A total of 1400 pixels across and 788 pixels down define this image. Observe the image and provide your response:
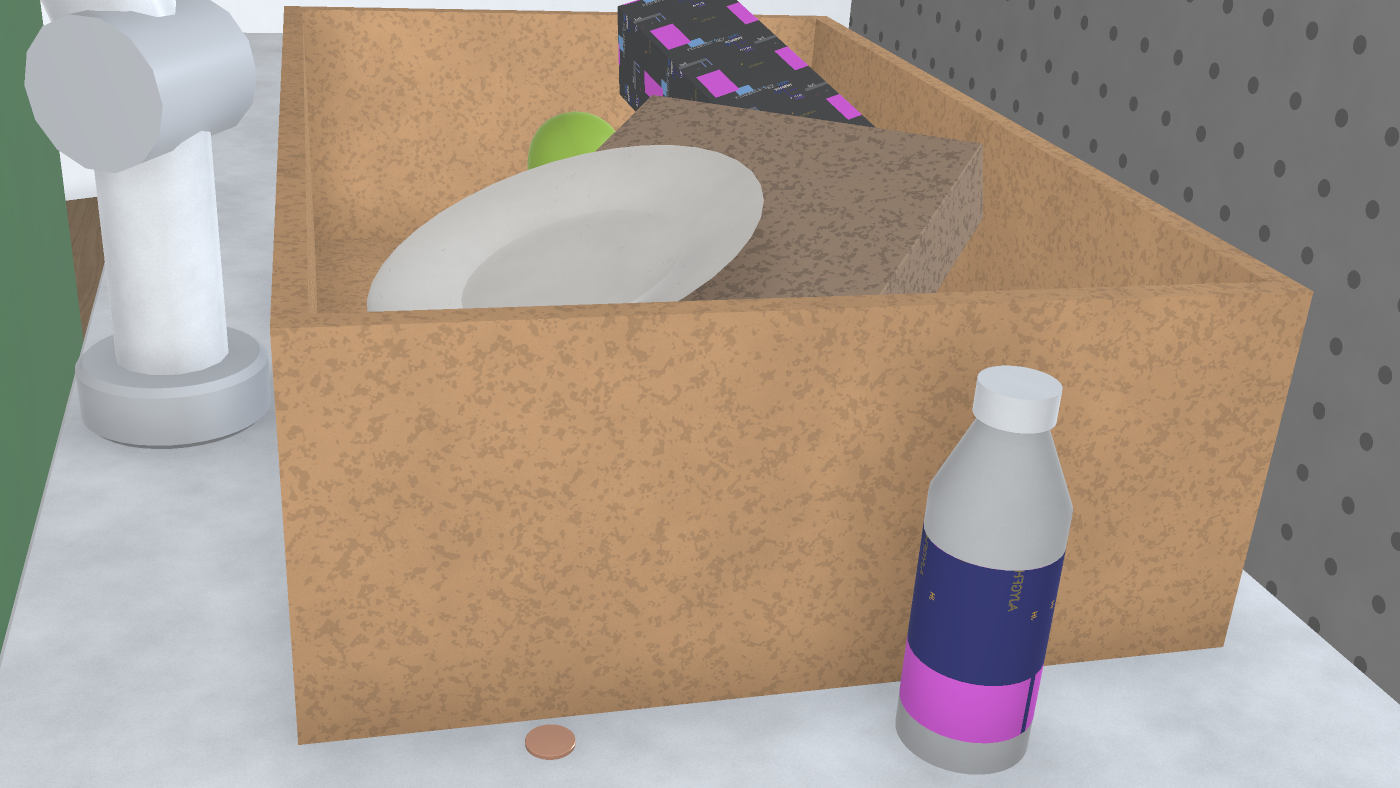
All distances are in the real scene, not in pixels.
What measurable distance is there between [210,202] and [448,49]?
330 millimetres

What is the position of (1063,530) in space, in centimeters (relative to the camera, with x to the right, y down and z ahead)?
(13.1, 4.9, 51.6)

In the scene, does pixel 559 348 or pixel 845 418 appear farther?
pixel 845 418

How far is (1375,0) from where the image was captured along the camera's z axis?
1.026 meters

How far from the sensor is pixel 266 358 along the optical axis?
78.8 cm

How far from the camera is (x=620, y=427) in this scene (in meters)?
0.519

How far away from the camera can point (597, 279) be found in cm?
63.7

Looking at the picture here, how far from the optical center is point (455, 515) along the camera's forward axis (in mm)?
517

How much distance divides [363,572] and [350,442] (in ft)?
0.173

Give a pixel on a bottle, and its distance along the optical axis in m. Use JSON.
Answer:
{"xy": [987, 580], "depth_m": 0.514}

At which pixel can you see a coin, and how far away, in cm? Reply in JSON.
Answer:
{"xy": [550, 742], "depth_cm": 54.9}

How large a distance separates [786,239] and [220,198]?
2.100ft

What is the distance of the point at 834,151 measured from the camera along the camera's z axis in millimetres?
726

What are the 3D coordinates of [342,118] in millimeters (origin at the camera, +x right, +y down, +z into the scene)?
(-257, -198, 1026)

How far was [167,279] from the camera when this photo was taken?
731 mm

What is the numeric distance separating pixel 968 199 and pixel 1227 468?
0.634 feet

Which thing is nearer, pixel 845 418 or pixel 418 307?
pixel 845 418

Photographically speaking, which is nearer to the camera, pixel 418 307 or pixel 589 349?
pixel 589 349

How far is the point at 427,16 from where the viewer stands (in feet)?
3.318
